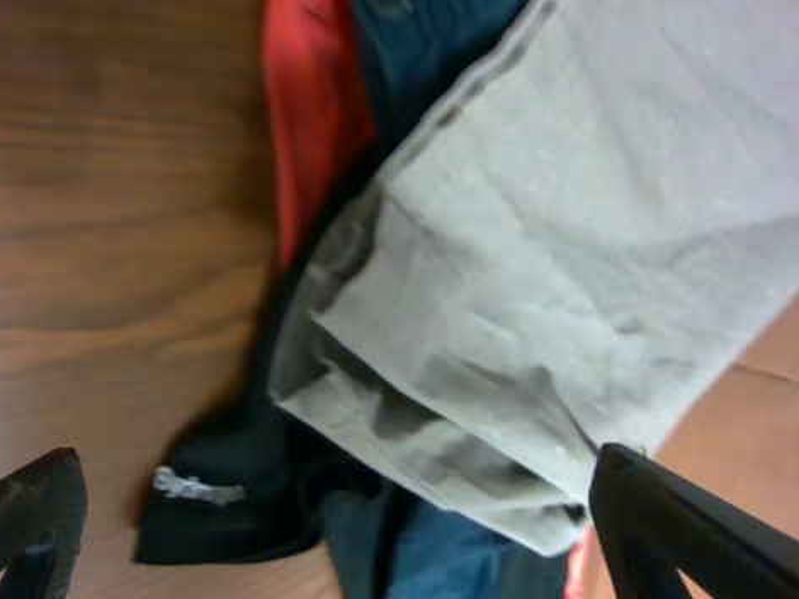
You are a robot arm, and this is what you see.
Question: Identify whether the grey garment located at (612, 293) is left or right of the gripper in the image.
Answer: Right.

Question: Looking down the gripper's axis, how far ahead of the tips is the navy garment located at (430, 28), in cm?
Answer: 13.6 centimetres.

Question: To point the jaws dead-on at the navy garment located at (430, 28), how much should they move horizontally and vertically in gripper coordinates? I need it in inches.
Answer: Right: 1.3 inches and up: 2.9 inches.

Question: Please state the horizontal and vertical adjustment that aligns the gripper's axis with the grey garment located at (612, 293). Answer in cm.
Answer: Right: 12.1 centimetres and down: 2.9 centimetres.

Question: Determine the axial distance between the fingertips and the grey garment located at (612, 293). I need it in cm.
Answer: 14.6 centimetres.

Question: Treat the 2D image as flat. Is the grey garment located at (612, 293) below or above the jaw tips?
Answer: Above.

